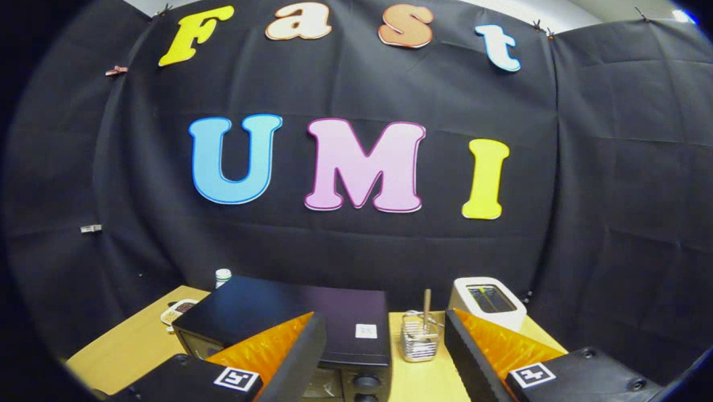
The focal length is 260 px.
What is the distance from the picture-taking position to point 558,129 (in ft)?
2.81

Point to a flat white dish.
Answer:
(179, 310)

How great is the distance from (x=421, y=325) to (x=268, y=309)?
0.35m

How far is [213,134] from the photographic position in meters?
0.79

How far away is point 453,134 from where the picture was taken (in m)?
0.83

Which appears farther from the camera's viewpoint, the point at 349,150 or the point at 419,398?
the point at 349,150

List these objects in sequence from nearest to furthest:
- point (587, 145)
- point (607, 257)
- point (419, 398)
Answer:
1. point (419, 398)
2. point (607, 257)
3. point (587, 145)

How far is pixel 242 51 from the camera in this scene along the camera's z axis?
2.500 ft

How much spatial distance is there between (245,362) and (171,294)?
0.83 meters

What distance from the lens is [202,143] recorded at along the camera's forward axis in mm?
792

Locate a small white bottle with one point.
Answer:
[223, 277]

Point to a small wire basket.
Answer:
[420,337]

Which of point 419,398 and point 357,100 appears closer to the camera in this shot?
point 419,398

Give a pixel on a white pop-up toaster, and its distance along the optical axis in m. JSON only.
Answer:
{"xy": [486, 301], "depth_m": 0.470}

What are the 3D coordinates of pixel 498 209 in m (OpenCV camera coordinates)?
(0.518, 0.036, 0.867)

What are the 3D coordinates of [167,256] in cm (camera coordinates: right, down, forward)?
(-73.3, 23.4, 79.8)

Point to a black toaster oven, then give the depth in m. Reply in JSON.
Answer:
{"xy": [350, 311], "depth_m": 0.399}

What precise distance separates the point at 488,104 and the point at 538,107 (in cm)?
27.4

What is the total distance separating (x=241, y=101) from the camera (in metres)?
0.79

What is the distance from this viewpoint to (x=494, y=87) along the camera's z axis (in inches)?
32.63

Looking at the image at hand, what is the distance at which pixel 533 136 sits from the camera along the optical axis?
0.85 metres

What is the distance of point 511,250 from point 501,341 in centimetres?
97.8
